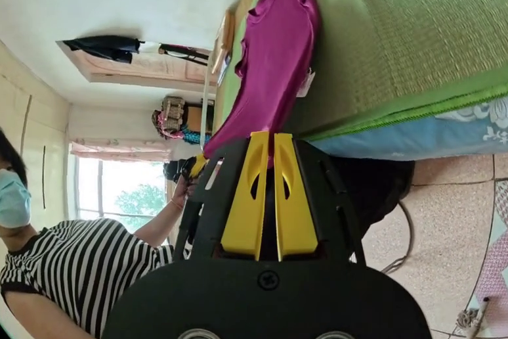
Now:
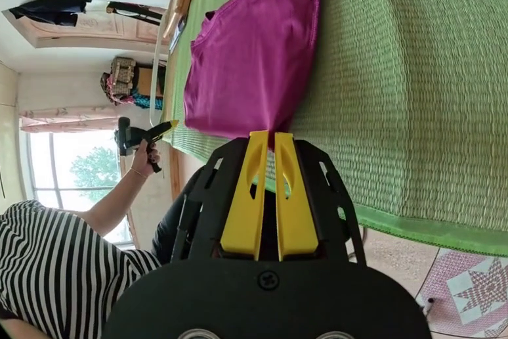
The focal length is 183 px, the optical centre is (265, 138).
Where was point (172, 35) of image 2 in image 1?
[220, 70]
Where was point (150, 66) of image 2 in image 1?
[199, 105]
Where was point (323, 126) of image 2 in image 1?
[334, 74]
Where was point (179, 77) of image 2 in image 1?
[228, 101]
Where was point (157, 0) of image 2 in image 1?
[204, 42]
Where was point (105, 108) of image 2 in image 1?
[156, 142]
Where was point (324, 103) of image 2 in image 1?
[332, 61]
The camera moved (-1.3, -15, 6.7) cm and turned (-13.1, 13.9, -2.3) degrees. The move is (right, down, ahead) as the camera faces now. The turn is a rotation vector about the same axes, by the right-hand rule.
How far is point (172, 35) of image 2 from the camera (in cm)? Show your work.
In image 1: (220, 70)
Lens distortion: too large to triangulate
Depth: about 96.2 cm
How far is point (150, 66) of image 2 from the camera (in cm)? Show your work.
In image 1: (199, 105)
Lens distortion: too large to triangulate
Depth: about 243.1 cm
